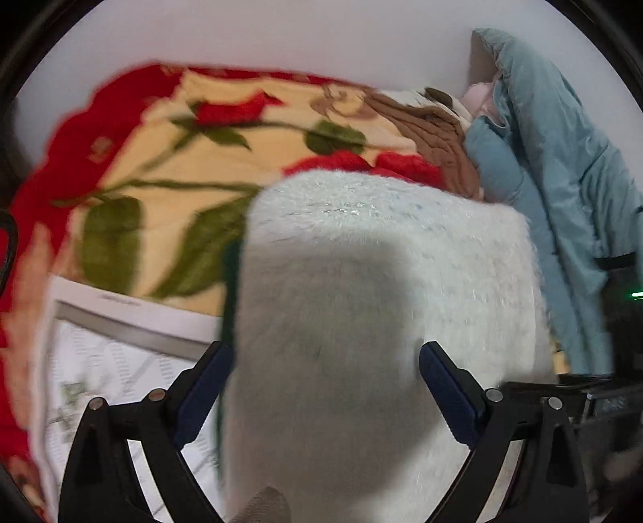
how far away is the surface at x=166, y=399 from the camera in this shot
Answer in cm.
6.4cm
Estimate the camera's range to the brown garment located at x=434, y=132. Answer in cm.
53.9cm
Tell me which of the surface at x=398, y=74 and the surface at x=490, y=111 is more distant from the lens.
The surface at x=398, y=74
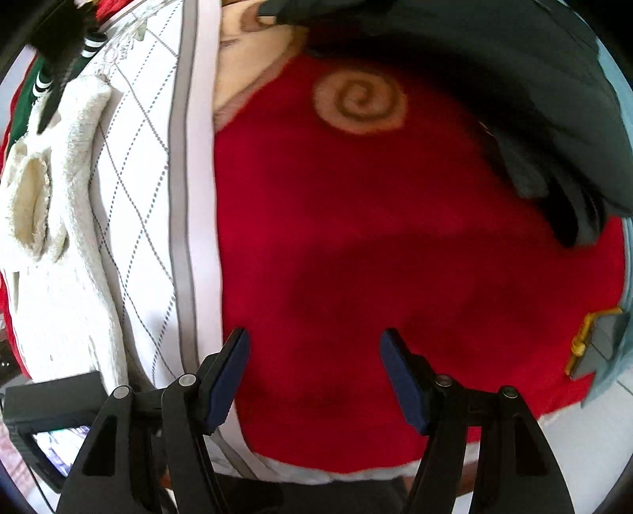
how far away is the red blanket located at x=376, y=237 from the camera in this shot
Answer in cm.
15.7cm
Estimate the camera's range to the surface at x=316, y=428. Answer in cm.
16.5cm
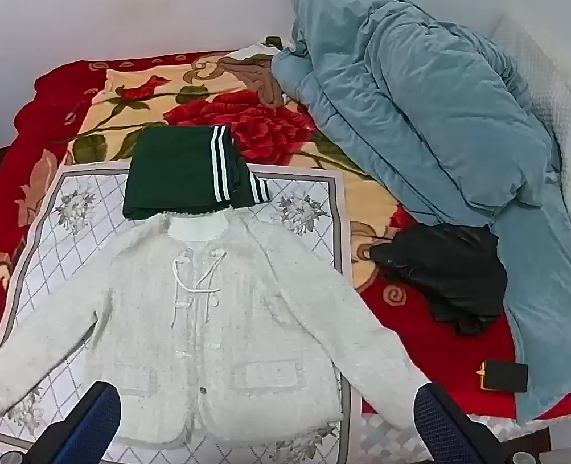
how far away is the black garment located at x=447, y=268 from the camera in this shot
Answer in cm.
83.9cm
Estimate the camera's range to the surface at x=220, y=386. Answer in cm.
65.7cm
